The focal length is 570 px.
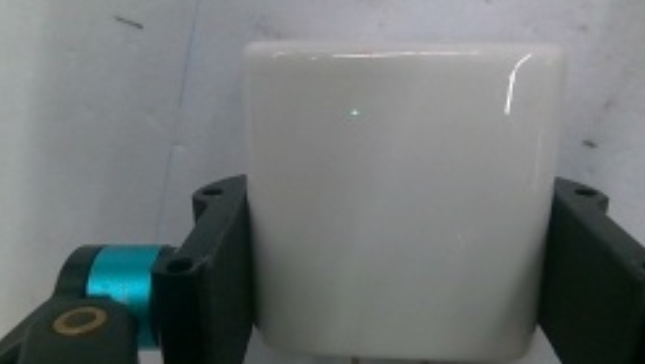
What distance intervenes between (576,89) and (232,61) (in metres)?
0.063

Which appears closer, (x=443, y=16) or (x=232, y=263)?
(x=232, y=263)

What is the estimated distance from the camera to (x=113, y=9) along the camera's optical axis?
0.107 metres

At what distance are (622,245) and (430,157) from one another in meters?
0.027

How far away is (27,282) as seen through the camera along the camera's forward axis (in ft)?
0.407

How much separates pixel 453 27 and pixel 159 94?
5.6 centimetres

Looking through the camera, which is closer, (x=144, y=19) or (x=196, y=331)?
(x=196, y=331)

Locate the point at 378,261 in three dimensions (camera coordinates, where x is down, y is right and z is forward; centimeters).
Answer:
(1.1, 0.8, 8.1)

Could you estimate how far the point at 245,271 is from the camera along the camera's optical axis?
0.277 feet

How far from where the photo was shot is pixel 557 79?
7.4cm

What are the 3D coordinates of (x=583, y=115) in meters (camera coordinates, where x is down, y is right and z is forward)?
(-0.012, 0.048, 0.103)

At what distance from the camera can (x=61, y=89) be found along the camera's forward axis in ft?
0.368

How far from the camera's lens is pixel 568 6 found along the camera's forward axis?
9.8 centimetres

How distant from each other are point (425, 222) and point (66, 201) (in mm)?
78

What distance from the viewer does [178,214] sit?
0.116 meters

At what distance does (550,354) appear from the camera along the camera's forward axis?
0.116 metres

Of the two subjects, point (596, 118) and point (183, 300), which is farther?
point (596, 118)

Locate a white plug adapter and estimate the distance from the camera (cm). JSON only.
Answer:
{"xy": [396, 201], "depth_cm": 7.9}
